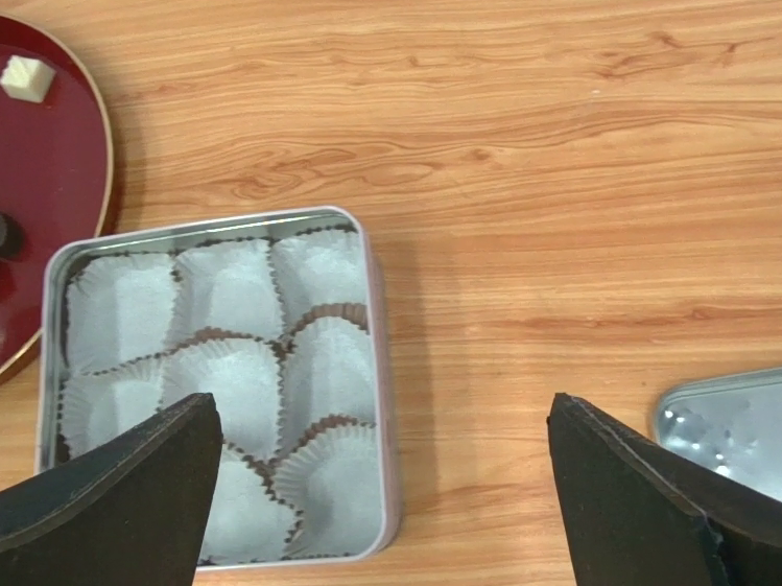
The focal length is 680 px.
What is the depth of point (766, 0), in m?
0.42
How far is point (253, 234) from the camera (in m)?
0.39
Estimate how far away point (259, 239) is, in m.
0.39
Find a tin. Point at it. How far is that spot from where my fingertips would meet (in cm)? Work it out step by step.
Where the fingertips would meet: at (380, 410), depth ≈ 14.9 cm
Tin: at (383, 367), depth ≈ 36.4 cm
Ahead = object depth - fingertip depth = 36.4 - 14.9 = 21.5 cm
Right of the fingertips ≈ 0.1 cm
Down from the fingertips ≈ 0.1 cm
Distance = sqrt(ahead^2 + right^2 + down^2) = sqrt(21.5^2 + 0.1^2 + 0.1^2) = 21.5 cm
